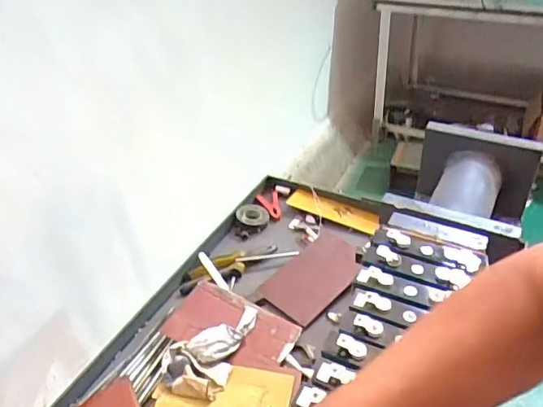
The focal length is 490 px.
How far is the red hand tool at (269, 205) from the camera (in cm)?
118.1
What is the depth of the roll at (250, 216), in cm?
114.3
